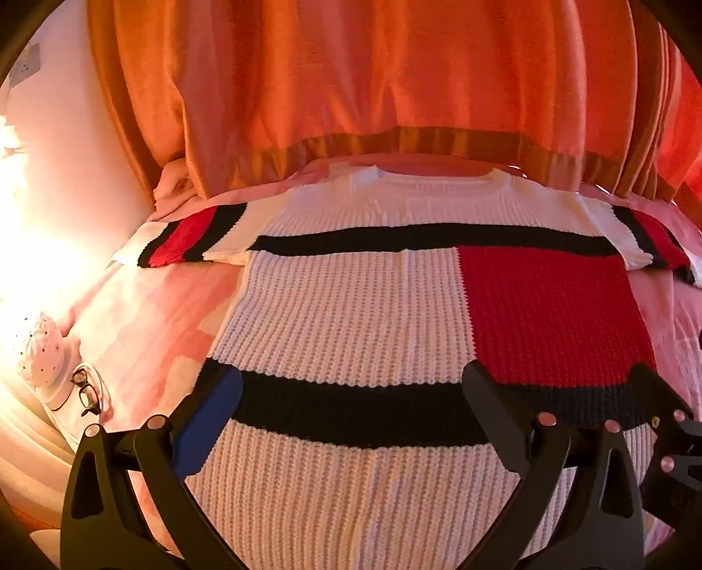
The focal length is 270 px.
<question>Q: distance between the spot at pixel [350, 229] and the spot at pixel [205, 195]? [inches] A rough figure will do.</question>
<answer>13 in</answer>
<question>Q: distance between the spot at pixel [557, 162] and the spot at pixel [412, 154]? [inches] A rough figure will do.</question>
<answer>10 in</answer>
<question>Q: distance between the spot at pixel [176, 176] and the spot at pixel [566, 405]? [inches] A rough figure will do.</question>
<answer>26 in</answer>
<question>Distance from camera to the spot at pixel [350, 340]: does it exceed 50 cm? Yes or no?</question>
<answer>No</answer>
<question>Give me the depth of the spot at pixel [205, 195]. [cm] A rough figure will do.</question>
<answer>44 cm</answer>
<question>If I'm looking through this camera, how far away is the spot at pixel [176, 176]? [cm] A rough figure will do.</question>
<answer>43 cm</answer>
